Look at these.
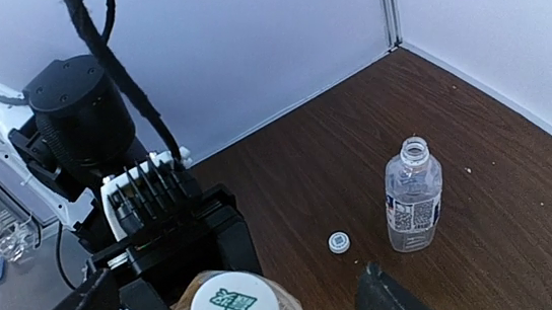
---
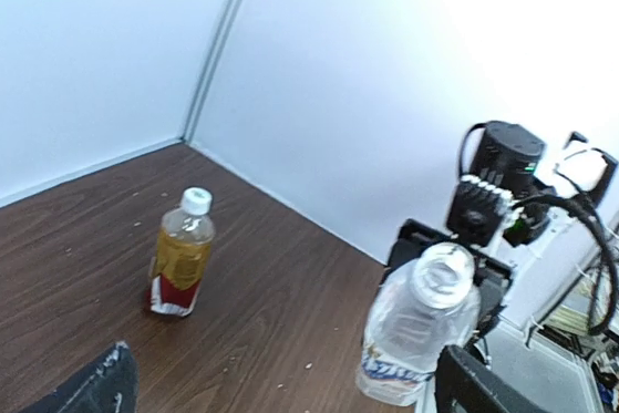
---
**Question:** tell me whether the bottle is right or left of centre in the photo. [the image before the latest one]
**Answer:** right

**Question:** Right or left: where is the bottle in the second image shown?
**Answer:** right

